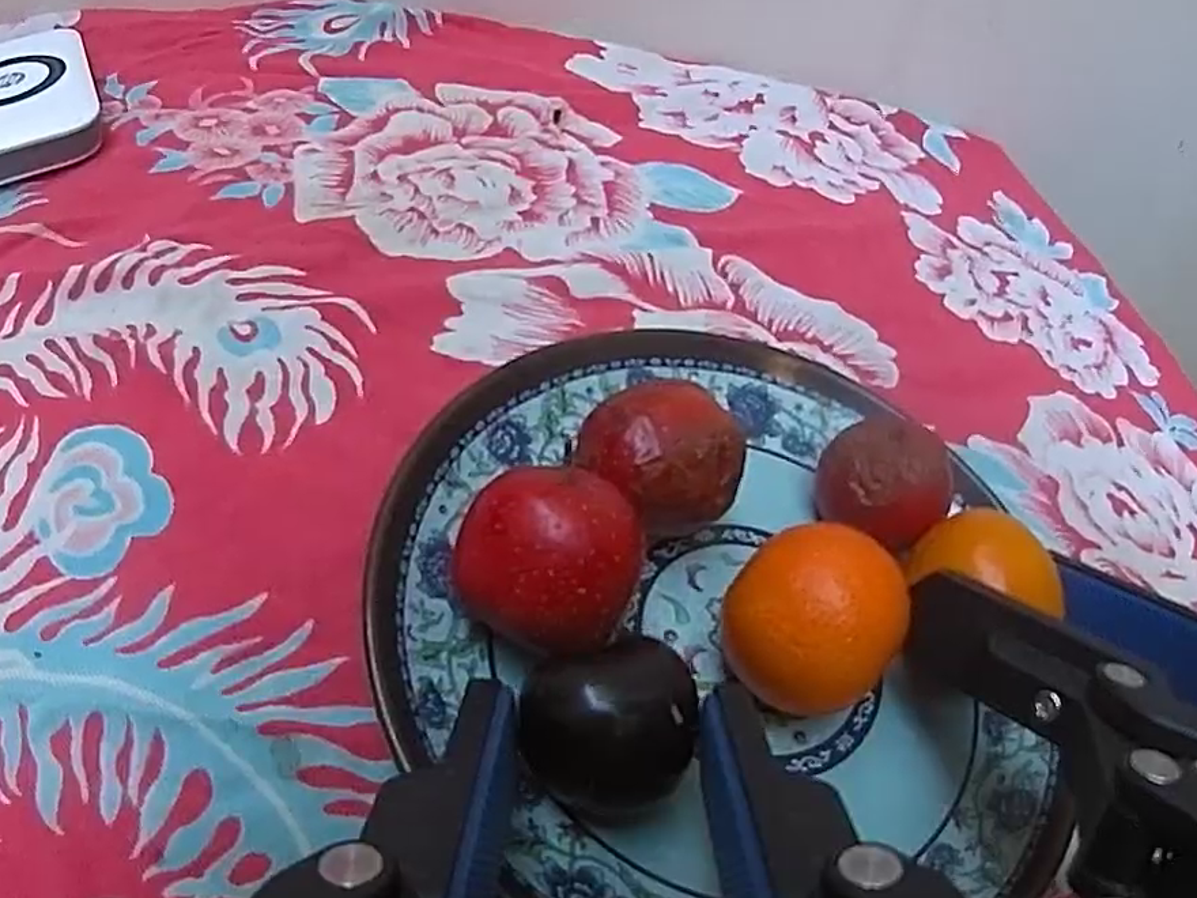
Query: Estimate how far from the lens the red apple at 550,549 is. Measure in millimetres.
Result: roughly 127 millimetres
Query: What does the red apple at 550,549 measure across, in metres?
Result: roughly 0.029 metres
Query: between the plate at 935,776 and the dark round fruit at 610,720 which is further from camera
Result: the plate
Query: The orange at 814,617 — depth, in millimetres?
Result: roughly 130 millimetres
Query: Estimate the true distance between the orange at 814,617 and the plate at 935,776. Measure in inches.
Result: roughly 2.0 inches
